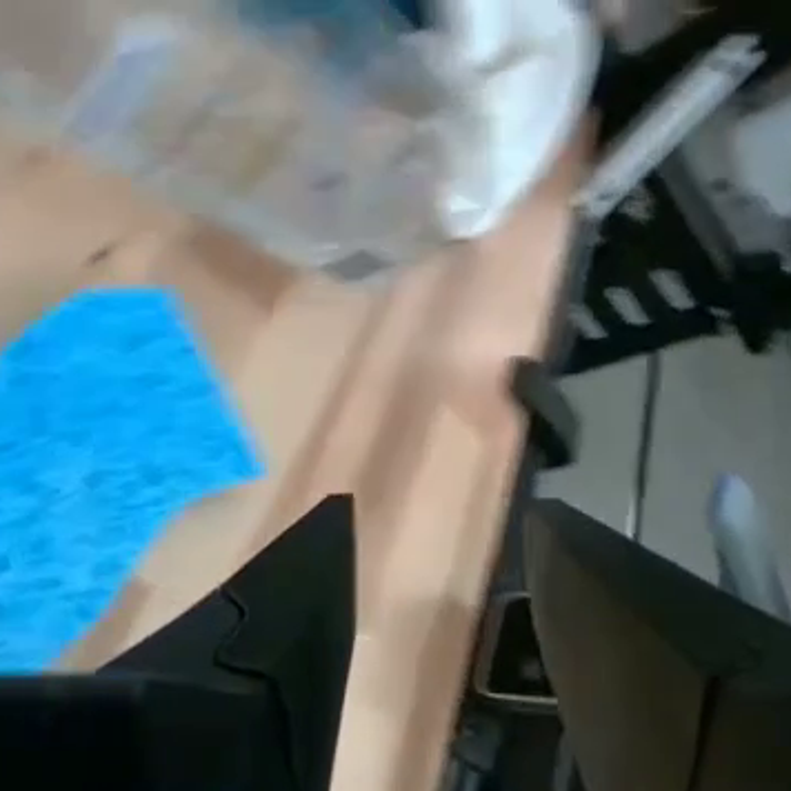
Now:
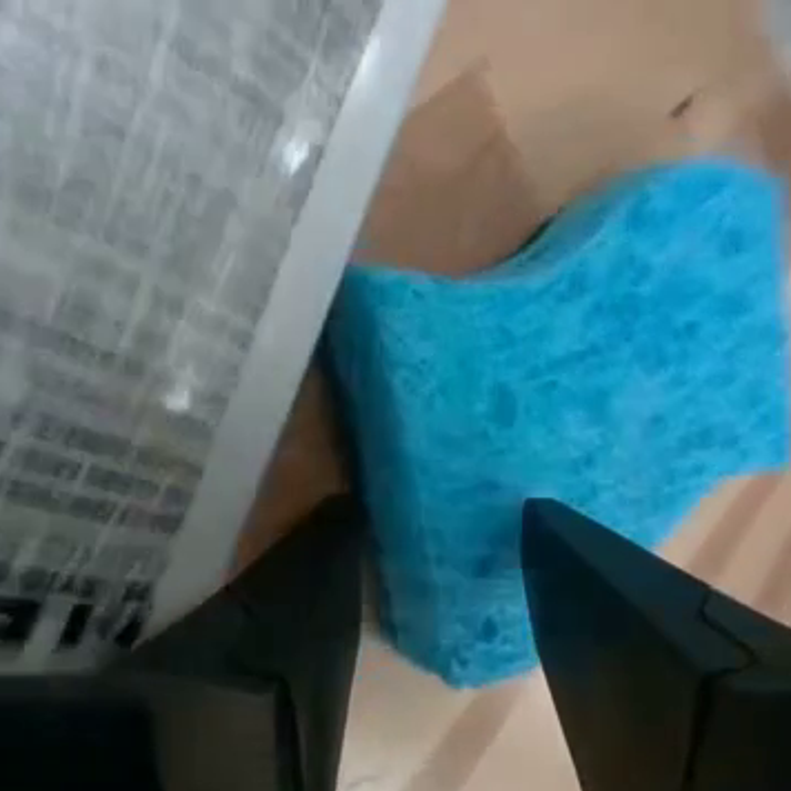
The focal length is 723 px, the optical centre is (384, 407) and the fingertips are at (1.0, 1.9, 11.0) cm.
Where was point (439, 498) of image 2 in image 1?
out of view
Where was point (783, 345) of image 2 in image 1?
[217, 393]
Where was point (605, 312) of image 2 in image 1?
[13, 416]
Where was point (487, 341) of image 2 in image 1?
out of view
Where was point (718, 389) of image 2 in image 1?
[158, 440]
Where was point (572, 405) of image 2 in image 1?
out of view
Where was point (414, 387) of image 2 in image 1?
out of view
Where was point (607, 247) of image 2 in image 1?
out of view
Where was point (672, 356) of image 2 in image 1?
[98, 429]
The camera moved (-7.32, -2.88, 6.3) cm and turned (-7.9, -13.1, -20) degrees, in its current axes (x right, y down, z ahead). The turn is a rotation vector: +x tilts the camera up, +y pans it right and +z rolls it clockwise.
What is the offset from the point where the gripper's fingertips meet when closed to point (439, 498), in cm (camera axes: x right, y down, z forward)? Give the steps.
In image 1: out of view, so can't triangulate
Depth ~ 9.5 cm
Right of the camera = (x - centre x) * depth / focal length = (439 - 384) * 9.5 / 723 = 0.7 cm
Down from the camera = (y - centre y) * depth / focal length = (498 - 407) * 9.5 / 723 = 1.2 cm
Offset = (right, down, depth) - fingertips = (0.7, 1.2, 9.5) - (1.0, 1.9, 11.0) = (-0.3, -0.7, -1.5) cm
Between the fingers? maybe
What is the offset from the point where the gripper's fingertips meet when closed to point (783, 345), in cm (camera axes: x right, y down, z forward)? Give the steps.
In image 1: (217, 393)
Lens distortion: small
Corrected for the turn = (217, 393) rotated by (7.9, 13.1, 20) degrees = (413, 268)
Disparity in x = 413 - 783 = -370 px
Pixels from centre = 413 - 384 = 29 px
Depth = (focal length * move right - pixels from centre * move ahead) / disparity = (723 * (-7.32) - 29 * 6.3) / (-370) = (-5292.36 - 182.7) / (-370) = -5475.06 / (-370) = 14.8 cm
Right of the camera = (x - centre x) * depth / focal length = (783 - 384) * 14.8 / 723 = 8.2 cm
Down from the camera = (y - centre y) * depth / focal length = (345 - 407) * 14.8 / 723 = -1.3 cm
Offset = (right, down, depth) - fingertips = (8.2, -1.3, 14.8) - (1.0, 1.9, 11.0) = (7.2, -3.2, 3.8) cm
Between the fingers? no
